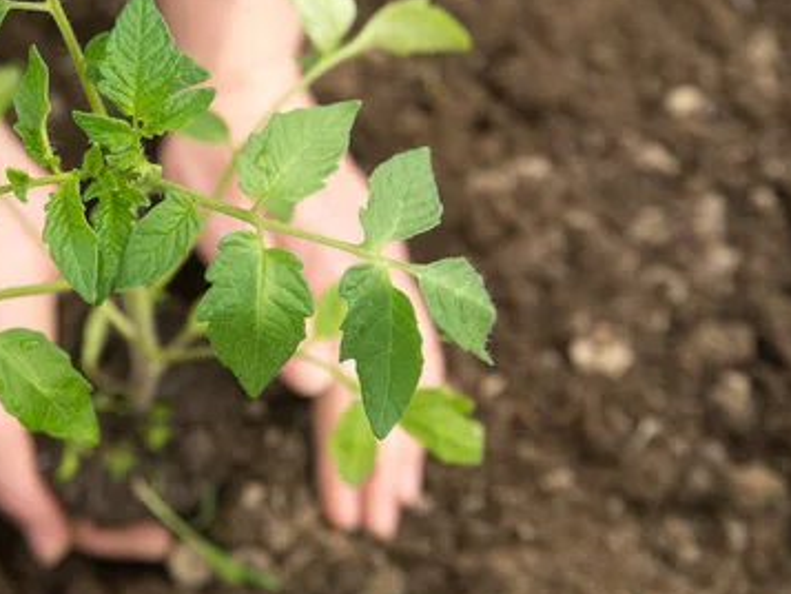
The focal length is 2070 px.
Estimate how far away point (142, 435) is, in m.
1.00
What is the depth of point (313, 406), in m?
1.01
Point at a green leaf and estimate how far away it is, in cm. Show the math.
Location: (379, 344)
Endpoints: (368, 267), (391, 431)
Size in the image = sqrt((391 - 368)^2 + (431 - 267)^2) = 166 px
Real size: about 5.7 cm
Distance = focal length * real size / size in the image = 2070 * 5.7 / 166 = 71.1 cm
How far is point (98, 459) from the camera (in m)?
1.00
